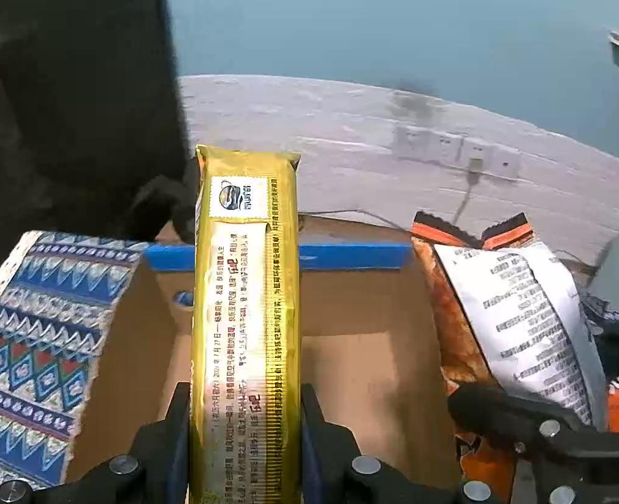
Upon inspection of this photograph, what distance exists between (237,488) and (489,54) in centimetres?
88.6

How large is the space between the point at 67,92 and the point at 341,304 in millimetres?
484

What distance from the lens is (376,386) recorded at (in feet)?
1.040

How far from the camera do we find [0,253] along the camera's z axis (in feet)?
1.623

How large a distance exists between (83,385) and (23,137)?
0.346m

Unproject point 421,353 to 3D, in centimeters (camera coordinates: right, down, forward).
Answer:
(8.8, 7.4, 27.2)

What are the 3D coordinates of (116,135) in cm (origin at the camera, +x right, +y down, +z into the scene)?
(-33.3, -21.9, 58.8)

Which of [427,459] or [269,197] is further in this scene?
[427,459]

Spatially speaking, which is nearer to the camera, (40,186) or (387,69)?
(40,186)

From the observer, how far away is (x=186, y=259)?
29.6 centimetres

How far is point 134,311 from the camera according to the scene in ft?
0.845

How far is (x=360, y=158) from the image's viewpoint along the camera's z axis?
903mm

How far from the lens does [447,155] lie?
0.862 m

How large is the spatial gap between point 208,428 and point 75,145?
0.562 m

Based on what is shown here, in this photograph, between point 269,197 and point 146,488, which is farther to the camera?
point 269,197

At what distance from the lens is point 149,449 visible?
75mm

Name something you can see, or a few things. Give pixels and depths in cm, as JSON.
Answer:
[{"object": "open brown cardboard box", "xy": [366, 312], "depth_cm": 34.2}, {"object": "blue patterned woven cloth", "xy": [24, 366], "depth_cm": 29.2}, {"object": "long gold foil biscuit packet", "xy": [247, 374], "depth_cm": 9.7}]

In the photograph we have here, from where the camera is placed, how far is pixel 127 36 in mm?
544
